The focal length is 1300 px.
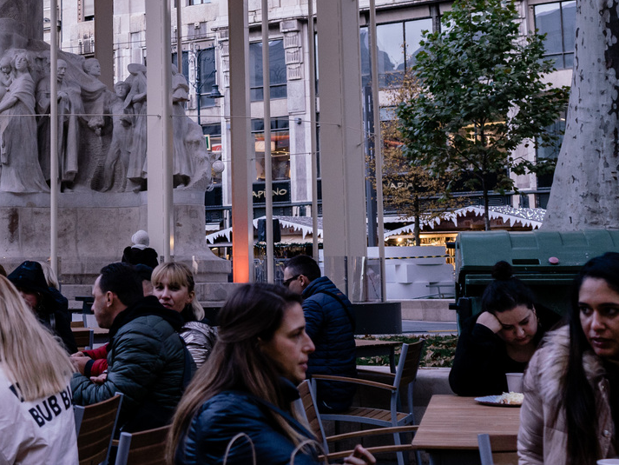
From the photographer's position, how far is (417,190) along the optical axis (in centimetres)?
3967

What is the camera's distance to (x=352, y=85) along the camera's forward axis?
1747 cm

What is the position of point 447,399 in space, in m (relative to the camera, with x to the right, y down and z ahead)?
(0.63, 0.77, 6.36)

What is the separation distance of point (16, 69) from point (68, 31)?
1409 centimetres

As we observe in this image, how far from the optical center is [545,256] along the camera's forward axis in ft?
28.0

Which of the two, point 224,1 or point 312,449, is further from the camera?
point 224,1

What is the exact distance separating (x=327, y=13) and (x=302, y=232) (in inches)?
1070

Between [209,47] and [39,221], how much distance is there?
2978cm

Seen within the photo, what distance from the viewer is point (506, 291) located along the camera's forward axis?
21.6 ft

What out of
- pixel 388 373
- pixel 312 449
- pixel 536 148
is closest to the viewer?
pixel 312 449

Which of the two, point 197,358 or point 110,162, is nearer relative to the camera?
point 197,358

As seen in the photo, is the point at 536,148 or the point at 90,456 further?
the point at 536,148

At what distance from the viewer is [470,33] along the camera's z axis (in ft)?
110

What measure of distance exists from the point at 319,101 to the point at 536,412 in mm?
13311

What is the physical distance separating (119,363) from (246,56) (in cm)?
1338

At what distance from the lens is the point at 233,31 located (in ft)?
61.9

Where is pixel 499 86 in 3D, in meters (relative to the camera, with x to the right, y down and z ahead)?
(4.62, -3.61, 32.83)

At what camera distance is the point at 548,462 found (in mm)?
4087

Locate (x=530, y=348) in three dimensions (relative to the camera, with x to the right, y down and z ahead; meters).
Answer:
(1.05, 0.55, 6.65)

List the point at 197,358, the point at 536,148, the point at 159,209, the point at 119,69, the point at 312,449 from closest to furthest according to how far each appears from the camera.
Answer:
1. the point at 312,449
2. the point at 197,358
3. the point at 159,209
4. the point at 119,69
5. the point at 536,148

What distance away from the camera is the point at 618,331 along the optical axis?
3872mm

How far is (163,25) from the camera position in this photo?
1497 centimetres

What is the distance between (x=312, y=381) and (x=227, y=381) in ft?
13.6
